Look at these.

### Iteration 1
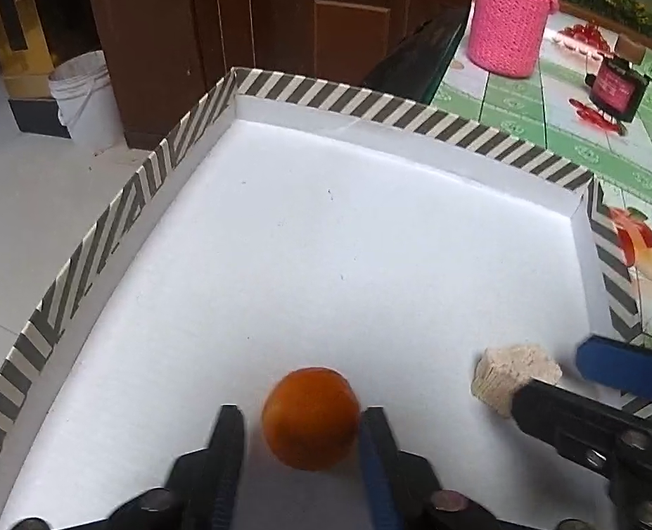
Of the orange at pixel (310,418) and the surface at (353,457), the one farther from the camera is the surface at (353,457).

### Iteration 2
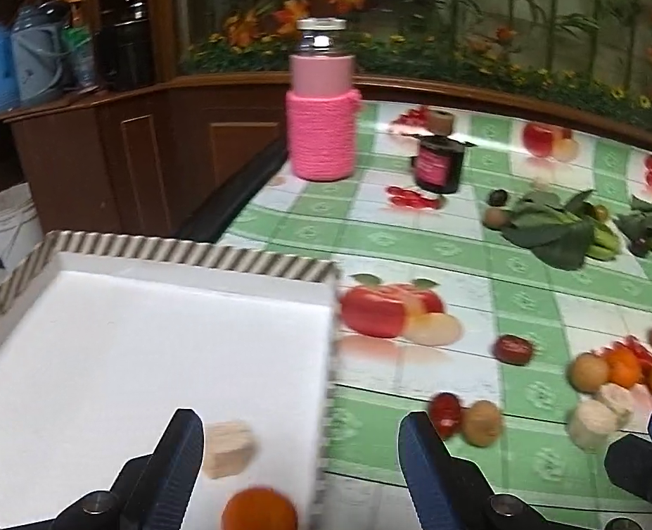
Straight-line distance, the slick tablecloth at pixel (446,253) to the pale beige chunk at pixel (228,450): 0.266 metres.
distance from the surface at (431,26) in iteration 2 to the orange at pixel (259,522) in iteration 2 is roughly 1.369 metres
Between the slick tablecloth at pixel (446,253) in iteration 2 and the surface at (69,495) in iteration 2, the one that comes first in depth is the surface at (69,495) in iteration 2.

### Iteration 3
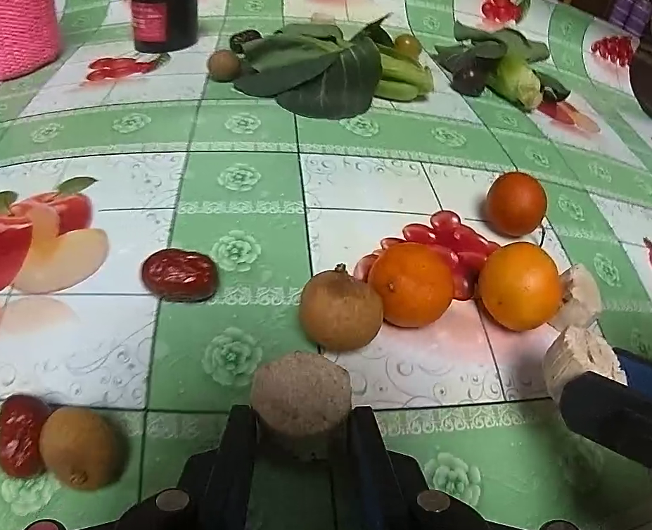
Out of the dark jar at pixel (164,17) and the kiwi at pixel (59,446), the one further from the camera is the dark jar.
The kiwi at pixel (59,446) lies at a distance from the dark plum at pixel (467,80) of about 0.349 metres.
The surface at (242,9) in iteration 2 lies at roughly 1.199 metres from the camera.

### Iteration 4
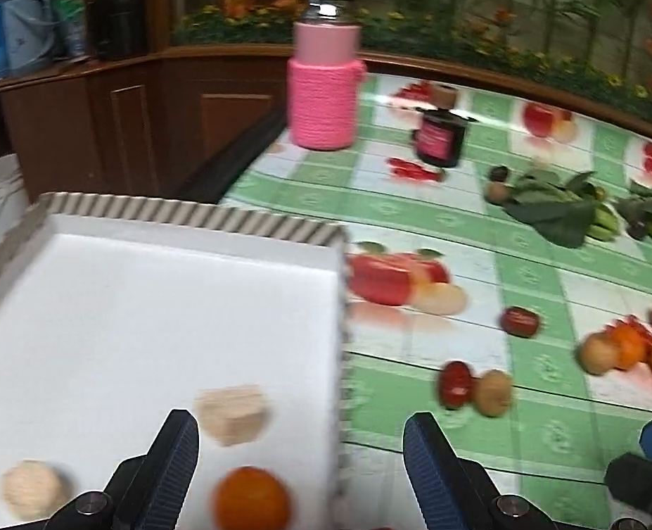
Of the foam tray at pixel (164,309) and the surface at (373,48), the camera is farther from the surface at (373,48).
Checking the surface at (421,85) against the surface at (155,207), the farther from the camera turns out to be the surface at (421,85).

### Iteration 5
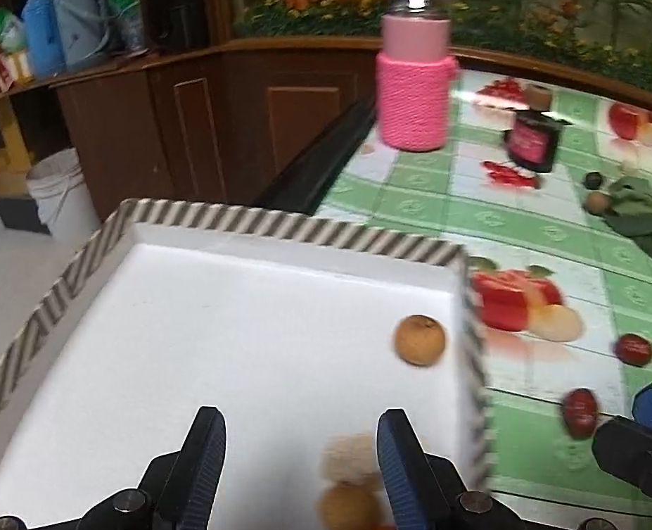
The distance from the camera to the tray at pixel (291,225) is 0.265 metres.
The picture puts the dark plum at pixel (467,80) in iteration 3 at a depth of 0.314 metres.

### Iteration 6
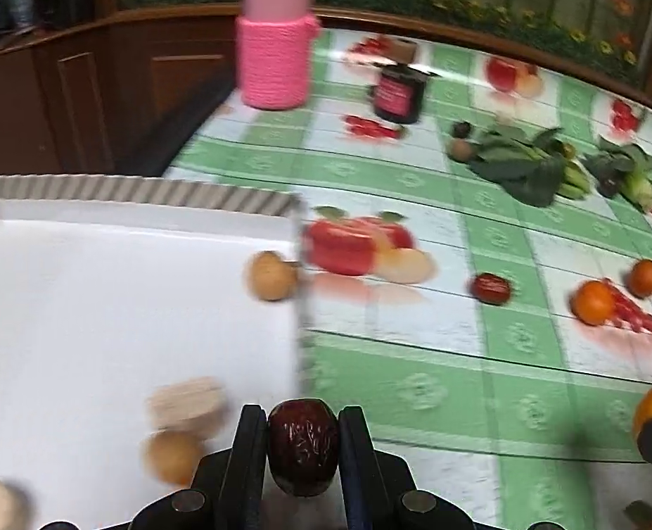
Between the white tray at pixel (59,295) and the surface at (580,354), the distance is 0.321 metres.
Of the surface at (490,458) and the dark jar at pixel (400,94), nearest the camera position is the surface at (490,458).
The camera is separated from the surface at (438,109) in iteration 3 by 0.292 metres.
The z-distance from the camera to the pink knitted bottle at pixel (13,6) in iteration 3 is 0.236 metres.
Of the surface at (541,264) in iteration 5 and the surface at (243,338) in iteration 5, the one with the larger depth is the surface at (541,264) in iteration 5.
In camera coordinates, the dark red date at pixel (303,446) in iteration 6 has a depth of 0.106 metres.
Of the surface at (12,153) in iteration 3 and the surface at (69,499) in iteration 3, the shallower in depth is the surface at (69,499) in iteration 3.
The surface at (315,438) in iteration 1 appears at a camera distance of 0.105 metres.
